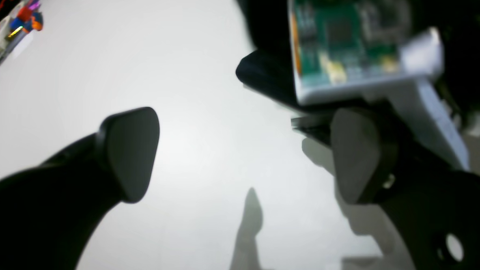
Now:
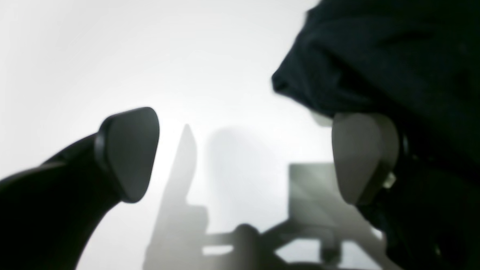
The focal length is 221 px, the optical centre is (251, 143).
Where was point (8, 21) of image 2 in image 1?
[106, 49]
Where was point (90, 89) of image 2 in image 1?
[147, 84]
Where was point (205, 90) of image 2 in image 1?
[206, 84]
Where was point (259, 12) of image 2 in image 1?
[236, 49]
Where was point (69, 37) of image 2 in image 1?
[140, 58]
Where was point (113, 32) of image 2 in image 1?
[164, 56]
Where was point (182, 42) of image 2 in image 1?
[198, 61]
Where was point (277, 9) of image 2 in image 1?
[244, 48]
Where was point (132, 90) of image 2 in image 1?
[169, 84]
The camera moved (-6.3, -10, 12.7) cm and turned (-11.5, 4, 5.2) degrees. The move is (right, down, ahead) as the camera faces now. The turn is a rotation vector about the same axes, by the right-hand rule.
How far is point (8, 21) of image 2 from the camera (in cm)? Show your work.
Match in image 1: (106, 49)
Lens distortion: too large to triangulate
Depth by eye ~ 23.2 cm
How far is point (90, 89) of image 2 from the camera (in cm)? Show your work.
Match in image 1: (147, 84)
Lens distortion: small
Without the rotation = (147, 84) rotated by (11.5, -4, -5.2) degrees = (111, 42)
Parallax in y = 42 - 89 = -47 px
Pixels from centre = 42 - 143 = -101 px
Depth = (focal length * move down - pixels from centre * move ahead) / parallax = (221 * (-10) - (-101) * 12.7) / (-47) = (-2210 - (-1282.7)) / (-47) = -927.3 / (-47) = 19.7 cm
